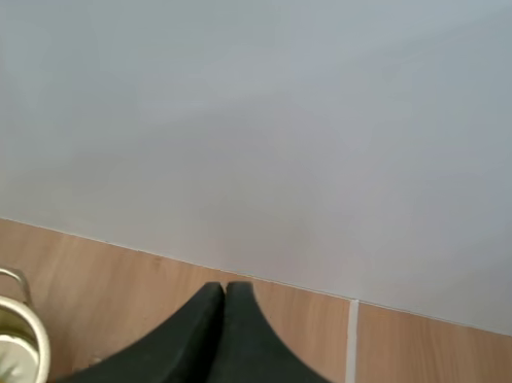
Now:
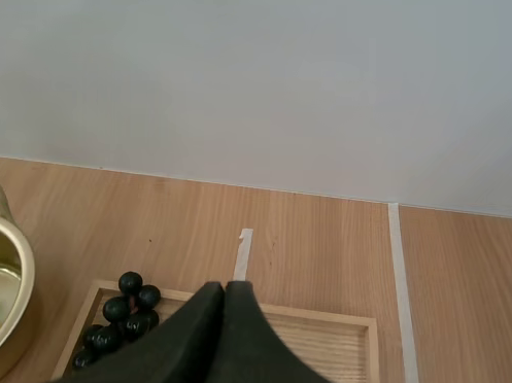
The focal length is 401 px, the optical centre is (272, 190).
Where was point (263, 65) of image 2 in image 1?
[254, 203]
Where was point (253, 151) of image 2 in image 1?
[240, 252]
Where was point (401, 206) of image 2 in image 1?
[361, 303]
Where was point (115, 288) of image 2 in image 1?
hidden
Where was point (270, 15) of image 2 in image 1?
[263, 176]
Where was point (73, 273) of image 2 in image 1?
[77, 345]
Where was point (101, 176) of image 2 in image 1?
[106, 250]
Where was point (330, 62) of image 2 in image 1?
[309, 209]
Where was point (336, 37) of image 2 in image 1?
[315, 196]
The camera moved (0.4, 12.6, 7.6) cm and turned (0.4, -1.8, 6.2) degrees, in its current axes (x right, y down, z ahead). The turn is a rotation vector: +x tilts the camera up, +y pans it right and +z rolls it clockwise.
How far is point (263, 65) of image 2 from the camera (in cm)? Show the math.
In image 1: (254, 203)
Lens distortion: small
With the camera's turn undone = (254, 203) rotated by (-0.4, 1.8, -6.2) degrees = (268, 207)
Parallax in y = 207 − 65 = 142 px
Pixels from centre = 207 − 190 = 17 px
Depth = (focal length × move down − pixels from centre × move ahead) ÷ parallax = (401 × 12.6 − 17 × 7.6) ÷ 142 = (5052.6 − 129.2) ÷ 142 = 4923.4 ÷ 142 = 34.7 cm
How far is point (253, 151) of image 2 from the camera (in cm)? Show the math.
In image 1: (240, 252)
Lens distortion: small
With the camera's turn undone = (240, 252) rotated by (-0.4, 1.8, -6.2) degrees = (260, 257)
Parallax in y = 257 − 151 = 106 px
Pixels from centre = 257 − 190 = 67 px
Depth = (focal length × move down − pixels from centre × move ahead) ÷ parallax = (401 × 12.6 − 67 × 7.6) ÷ 106 = (5052.6 − 509.2) ÷ 106 = 4543.4 ÷ 106 = 42.9 cm
